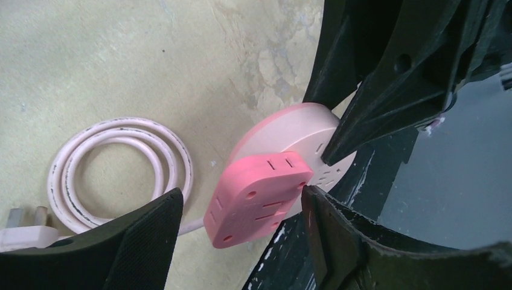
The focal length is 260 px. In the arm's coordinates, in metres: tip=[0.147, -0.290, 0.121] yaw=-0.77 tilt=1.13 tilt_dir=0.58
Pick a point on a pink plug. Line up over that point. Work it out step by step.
Pink plug: at (264, 180)
Going straight down, the gripper lands at: (246, 189)
Error right in the picture ≈ 0.001 m
Error up in the picture ≈ 0.004 m
Picture right, in the arm's axes = (cos(yaw), sin(yaw)) = (cos(-0.77), sin(-0.77)) = (0.718, -0.696)
Picture up, in the arm's axes = (-sin(yaw), cos(yaw)) = (0.696, 0.718)
Move = error right * picture right + error up * picture up = 0.001 * (0.718, -0.696) + 0.004 * (0.696, 0.718) = (0.004, 0.002) m
Target = tip + move = (0.147, -0.290) + (0.004, 0.002) = (0.151, -0.288) m
Length of the move = sqrt(0.004^2 + 0.002^2) = 0.004 m
Already lined up (within 0.02 m)? 0.004 < 0.02, so yes
